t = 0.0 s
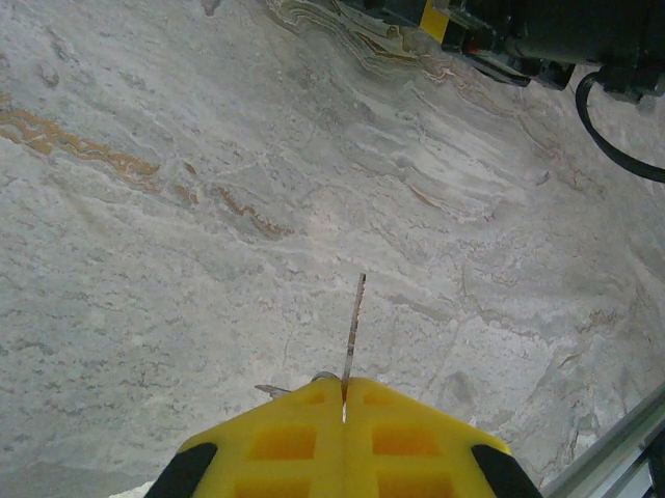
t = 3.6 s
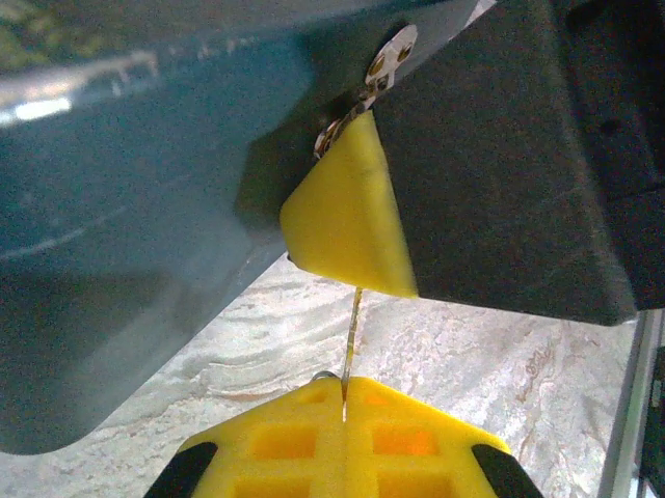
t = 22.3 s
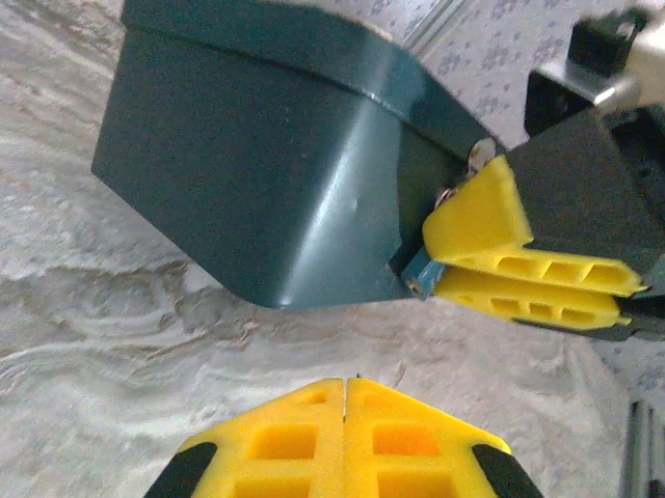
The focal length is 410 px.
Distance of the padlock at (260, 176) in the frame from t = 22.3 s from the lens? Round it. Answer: around 11 centimetres
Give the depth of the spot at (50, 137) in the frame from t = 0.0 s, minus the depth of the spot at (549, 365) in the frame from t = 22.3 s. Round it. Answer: -34 centimetres
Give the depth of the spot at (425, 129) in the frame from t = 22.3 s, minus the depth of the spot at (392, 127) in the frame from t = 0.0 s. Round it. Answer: -8 centimetres
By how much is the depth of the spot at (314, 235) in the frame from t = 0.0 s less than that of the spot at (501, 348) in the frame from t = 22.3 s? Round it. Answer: 24 centimetres
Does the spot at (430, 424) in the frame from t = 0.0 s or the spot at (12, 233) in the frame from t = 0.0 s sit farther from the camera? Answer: the spot at (12, 233) in the frame from t = 0.0 s
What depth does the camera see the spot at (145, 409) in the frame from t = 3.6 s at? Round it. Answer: around 12 centimetres
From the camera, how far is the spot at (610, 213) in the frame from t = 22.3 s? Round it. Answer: around 11 centimetres
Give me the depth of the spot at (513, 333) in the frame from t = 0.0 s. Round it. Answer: around 25 centimetres
